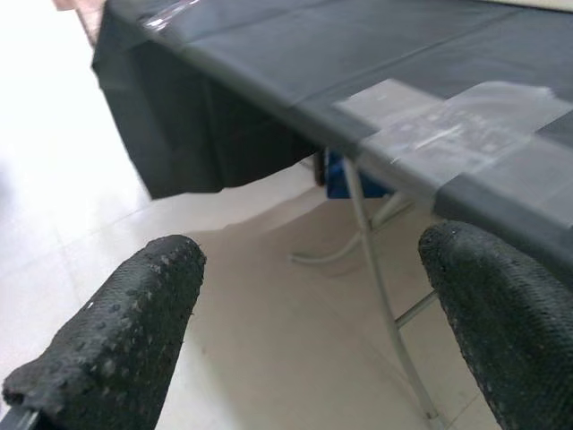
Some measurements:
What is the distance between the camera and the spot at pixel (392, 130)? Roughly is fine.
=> It's 219 millimetres away.
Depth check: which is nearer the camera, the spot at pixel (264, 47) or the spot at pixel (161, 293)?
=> That would be the spot at pixel (161, 293).
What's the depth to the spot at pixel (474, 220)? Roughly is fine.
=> It's about 165 millimetres away.
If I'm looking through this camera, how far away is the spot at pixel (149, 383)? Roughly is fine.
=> It's about 67 millimetres away.
